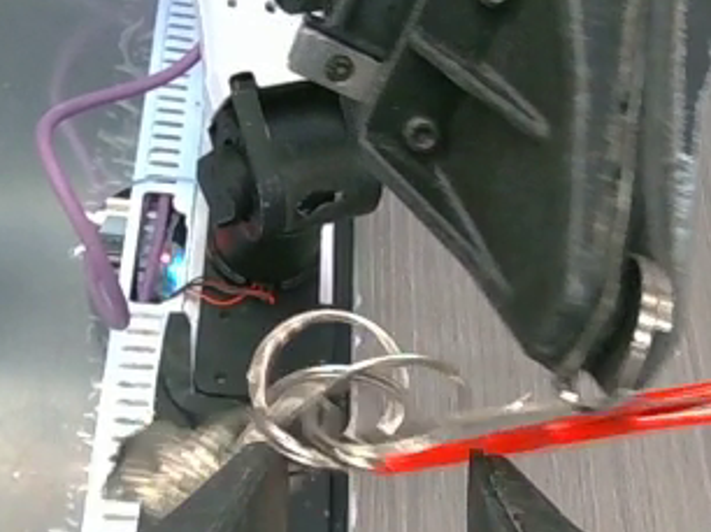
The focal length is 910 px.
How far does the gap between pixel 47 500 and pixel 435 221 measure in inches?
14.25

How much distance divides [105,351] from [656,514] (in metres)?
0.33

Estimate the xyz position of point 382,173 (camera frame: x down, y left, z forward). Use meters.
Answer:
(-0.018, -0.005, 0.184)

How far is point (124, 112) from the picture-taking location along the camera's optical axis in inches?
23.75

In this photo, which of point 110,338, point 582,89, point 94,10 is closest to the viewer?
point 582,89

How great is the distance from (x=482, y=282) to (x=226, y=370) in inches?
14.94

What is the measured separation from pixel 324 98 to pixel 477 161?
29.0 centimetres

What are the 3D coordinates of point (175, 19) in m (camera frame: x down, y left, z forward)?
(-0.168, 0.124, 0.652)

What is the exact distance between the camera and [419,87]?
180 mm

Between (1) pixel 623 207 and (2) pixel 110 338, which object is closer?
(1) pixel 623 207

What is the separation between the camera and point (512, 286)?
14.0cm

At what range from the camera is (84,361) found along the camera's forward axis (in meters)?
0.51

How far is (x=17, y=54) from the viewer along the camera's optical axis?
2.014ft

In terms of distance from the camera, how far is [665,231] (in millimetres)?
131

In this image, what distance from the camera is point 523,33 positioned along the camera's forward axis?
163mm

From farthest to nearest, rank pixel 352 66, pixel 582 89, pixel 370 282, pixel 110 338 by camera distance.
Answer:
pixel 370 282 → pixel 110 338 → pixel 352 66 → pixel 582 89

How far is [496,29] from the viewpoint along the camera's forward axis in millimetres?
175

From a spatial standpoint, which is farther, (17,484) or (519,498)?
(17,484)

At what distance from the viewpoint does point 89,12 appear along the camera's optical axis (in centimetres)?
64.5

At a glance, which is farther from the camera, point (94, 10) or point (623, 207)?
point (94, 10)

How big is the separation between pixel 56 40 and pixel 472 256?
21.19 inches

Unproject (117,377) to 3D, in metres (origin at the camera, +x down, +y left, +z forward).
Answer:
(0.062, 0.132, 0.506)

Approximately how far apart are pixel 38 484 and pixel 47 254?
0.14 m
